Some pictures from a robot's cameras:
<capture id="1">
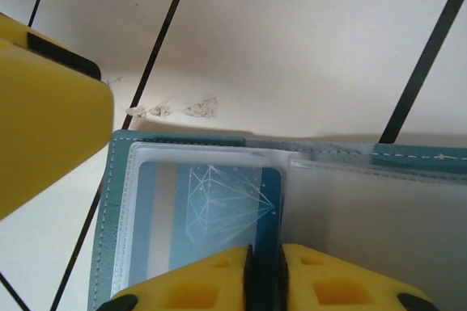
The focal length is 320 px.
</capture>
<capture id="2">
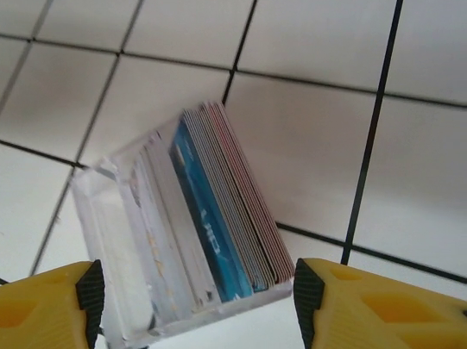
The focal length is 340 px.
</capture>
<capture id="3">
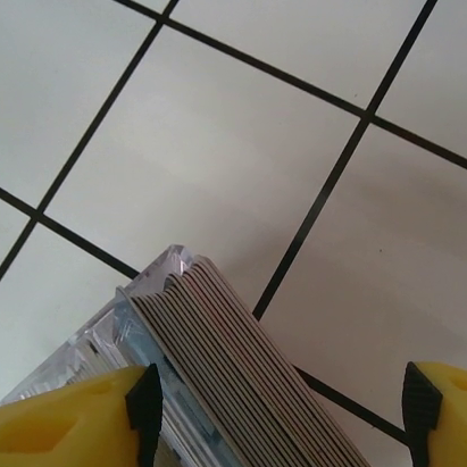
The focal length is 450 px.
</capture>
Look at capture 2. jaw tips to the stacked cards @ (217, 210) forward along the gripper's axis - 5.5 centimeters.
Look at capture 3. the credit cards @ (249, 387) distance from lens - 8.6 centimeters.
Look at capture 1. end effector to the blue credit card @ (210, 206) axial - 1.5 centimeters.
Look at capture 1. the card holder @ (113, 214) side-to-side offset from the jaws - Left 5.7 centimeters.
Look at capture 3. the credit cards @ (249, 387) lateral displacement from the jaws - Left 0.6 centimeters.
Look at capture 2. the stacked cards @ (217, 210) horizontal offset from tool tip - Right 0.9 centimeters.
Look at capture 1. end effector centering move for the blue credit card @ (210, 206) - Left 1.7 centimeters / up 0.9 centimeters.
